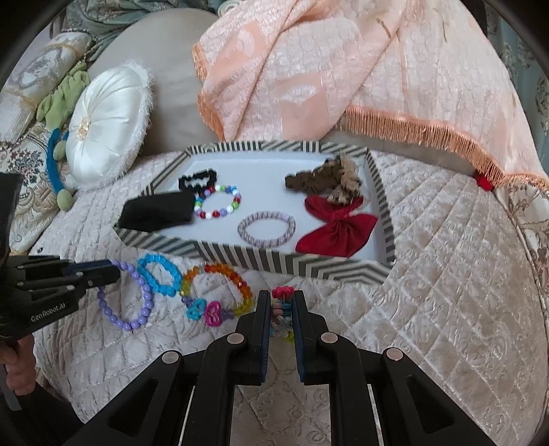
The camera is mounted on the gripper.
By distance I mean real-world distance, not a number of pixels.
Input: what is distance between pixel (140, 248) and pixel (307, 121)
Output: 0.354 m
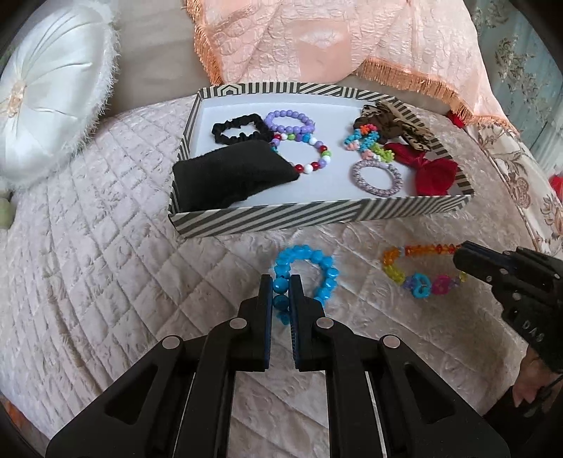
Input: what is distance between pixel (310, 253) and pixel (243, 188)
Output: 0.076 m
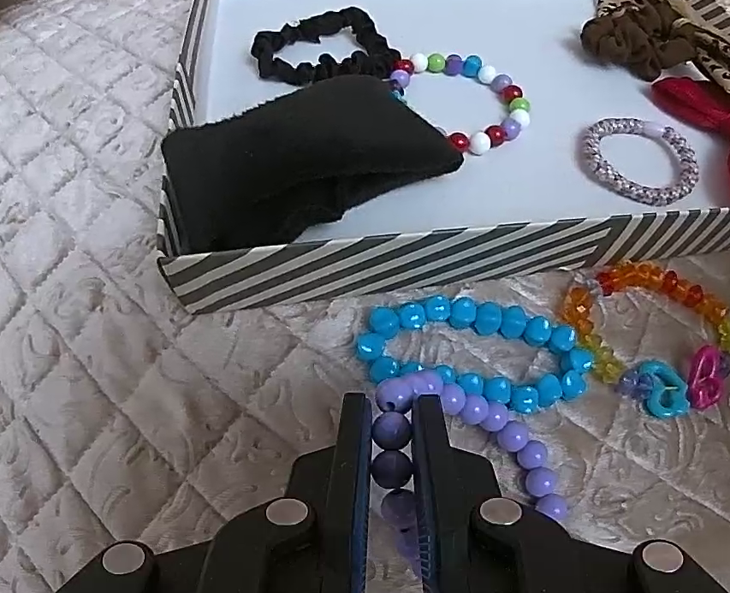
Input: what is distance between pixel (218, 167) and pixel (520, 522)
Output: 0.128 m
